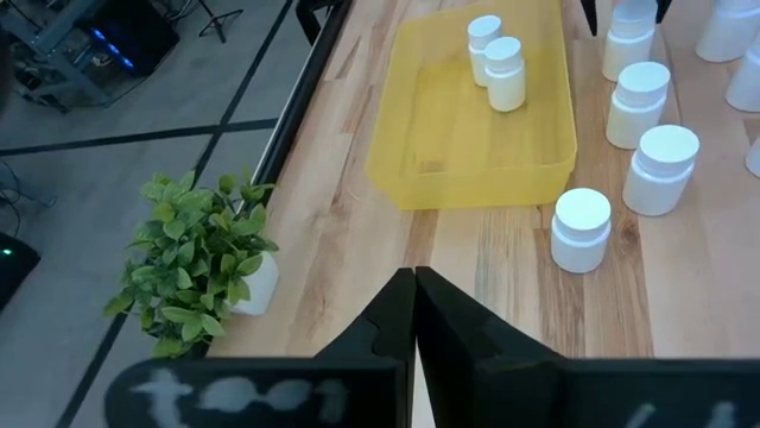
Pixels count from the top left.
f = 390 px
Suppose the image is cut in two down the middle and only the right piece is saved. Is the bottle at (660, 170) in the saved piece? Yes
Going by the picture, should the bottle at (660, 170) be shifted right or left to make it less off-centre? Left
